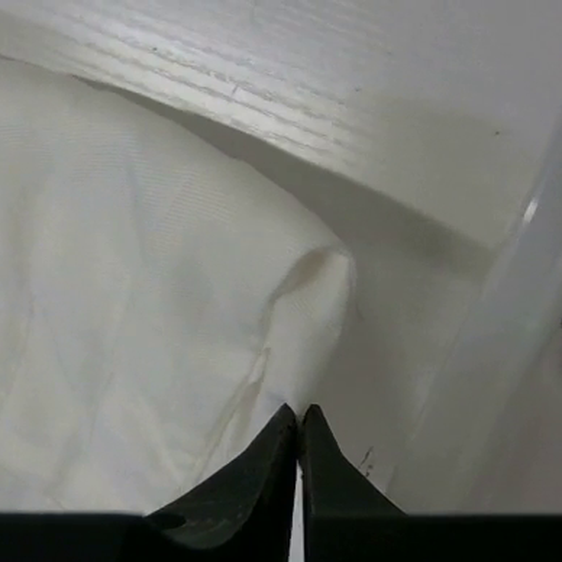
How far is the garment at 89,300 in front of your fingers, counting only the direction they point? Use a full sentence.
=> Counting only the direction the gripper points, the garment at 89,300 is ahead of the jaw tips by 5.7 centimeters.
Figure out whether the garment at 89,300 lies left or right of the hand. Use a full sentence.
=> Measured against the claw, the garment at 89,300 lies left.
